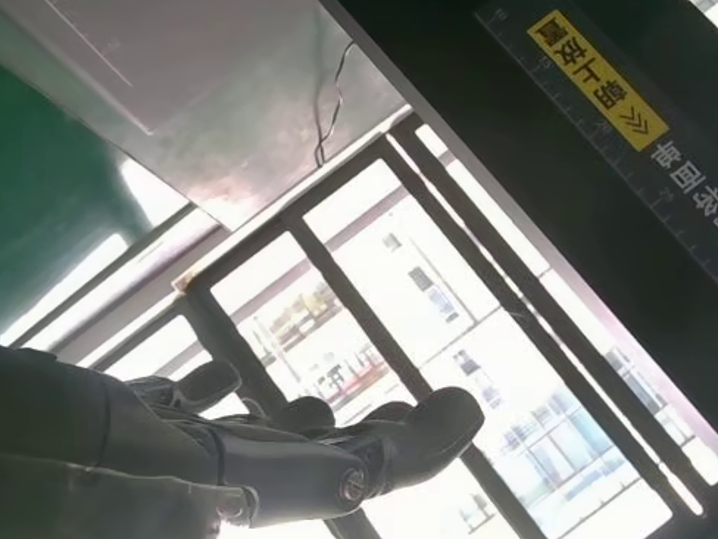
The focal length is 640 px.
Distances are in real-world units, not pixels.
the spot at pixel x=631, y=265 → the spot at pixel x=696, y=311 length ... 3.9 centimetres.
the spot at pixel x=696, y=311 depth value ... 34.1 centimetres.
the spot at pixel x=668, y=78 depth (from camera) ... 35.7 centimetres.
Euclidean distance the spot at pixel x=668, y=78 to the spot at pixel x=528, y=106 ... 7.6 centimetres.
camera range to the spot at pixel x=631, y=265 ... 34.6 centimetres.
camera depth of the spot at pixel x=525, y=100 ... 36.1 centimetres.
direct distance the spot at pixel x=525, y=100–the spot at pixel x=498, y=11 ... 5.7 centimetres.
